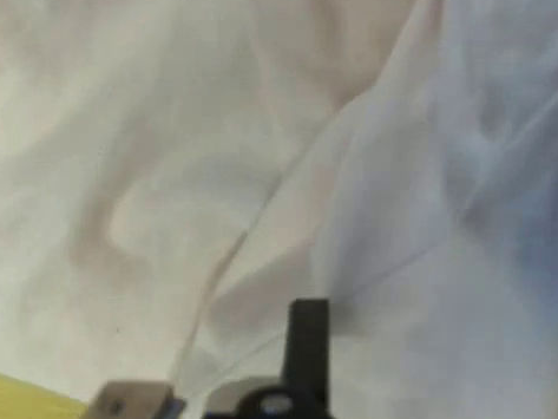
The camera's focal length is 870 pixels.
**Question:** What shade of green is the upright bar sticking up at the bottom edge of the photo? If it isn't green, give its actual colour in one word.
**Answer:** Black

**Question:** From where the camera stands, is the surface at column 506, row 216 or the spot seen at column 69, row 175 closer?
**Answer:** The surface at column 506, row 216.

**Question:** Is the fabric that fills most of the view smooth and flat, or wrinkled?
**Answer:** The fabric is wrinkled, with creases and folds running across it.

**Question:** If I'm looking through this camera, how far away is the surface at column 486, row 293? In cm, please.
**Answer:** 16.5 centimetres.

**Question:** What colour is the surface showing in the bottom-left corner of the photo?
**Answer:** The surface in the bottom-left corner is yellow.

